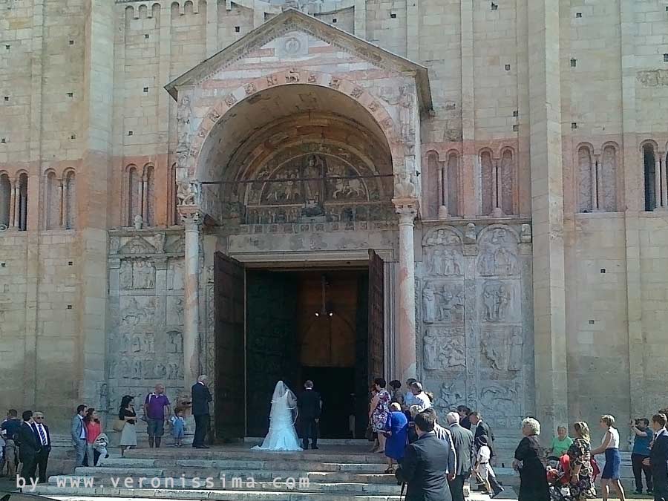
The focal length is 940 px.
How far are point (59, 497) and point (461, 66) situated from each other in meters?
12.3

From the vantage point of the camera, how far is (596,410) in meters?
19.7

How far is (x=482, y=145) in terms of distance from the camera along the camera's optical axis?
68.2 ft

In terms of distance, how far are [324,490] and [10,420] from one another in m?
7.21

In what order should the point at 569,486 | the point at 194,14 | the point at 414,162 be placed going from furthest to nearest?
1. the point at 194,14
2. the point at 414,162
3. the point at 569,486

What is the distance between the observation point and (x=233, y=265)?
20.8 meters

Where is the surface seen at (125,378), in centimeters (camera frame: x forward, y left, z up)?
(2117, 468, -289)

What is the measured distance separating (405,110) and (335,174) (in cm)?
354

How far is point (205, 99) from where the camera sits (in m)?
19.5

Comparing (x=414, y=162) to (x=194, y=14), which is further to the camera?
(x=194, y=14)

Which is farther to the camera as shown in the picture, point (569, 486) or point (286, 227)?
point (286, 227)

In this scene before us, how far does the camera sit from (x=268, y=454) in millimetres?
16750

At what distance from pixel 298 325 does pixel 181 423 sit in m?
6.58

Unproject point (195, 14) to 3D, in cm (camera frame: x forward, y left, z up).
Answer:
(2211, 325, 554)

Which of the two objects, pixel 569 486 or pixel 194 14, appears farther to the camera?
pixel 194 14

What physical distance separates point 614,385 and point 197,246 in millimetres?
9227

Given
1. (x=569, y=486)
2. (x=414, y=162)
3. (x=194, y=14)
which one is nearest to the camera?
(x=569, y=486)

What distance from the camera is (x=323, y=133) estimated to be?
21.8 m

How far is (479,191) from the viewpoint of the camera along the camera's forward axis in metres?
20.7

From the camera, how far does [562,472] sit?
12.6m

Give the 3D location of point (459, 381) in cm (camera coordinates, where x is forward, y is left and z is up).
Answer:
(2005, -268, -278)

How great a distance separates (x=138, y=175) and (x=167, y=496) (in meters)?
9.03

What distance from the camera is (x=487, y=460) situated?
15.3 metres
